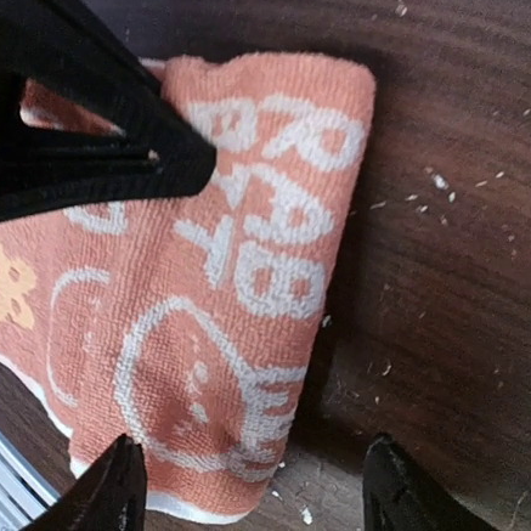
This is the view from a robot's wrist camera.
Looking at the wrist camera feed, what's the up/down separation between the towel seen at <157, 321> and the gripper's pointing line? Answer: up 21mm
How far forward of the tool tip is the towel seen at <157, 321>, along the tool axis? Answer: approximately 30mm
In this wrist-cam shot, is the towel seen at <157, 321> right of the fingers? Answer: no
